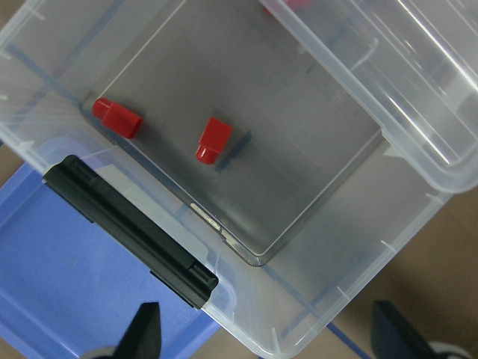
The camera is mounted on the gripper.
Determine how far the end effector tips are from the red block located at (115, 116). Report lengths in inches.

My estimate: 13.3 inches.

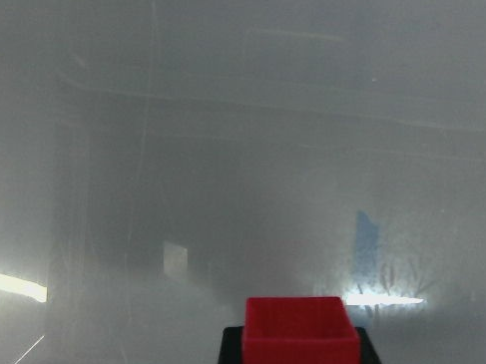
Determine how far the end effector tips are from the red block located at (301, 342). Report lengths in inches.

My estimate: 1.5 inches.

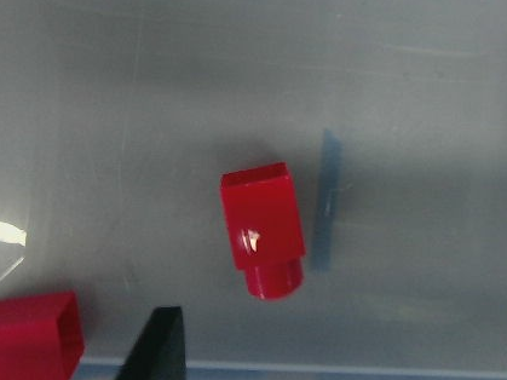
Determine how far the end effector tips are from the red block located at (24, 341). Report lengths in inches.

My estimate: 6.2 inches.

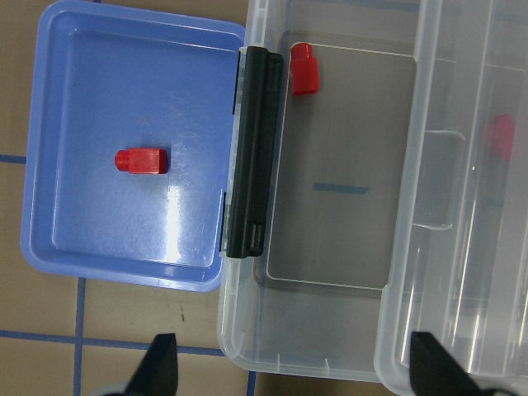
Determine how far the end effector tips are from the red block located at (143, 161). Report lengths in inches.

My estimate: 14.1 inches.

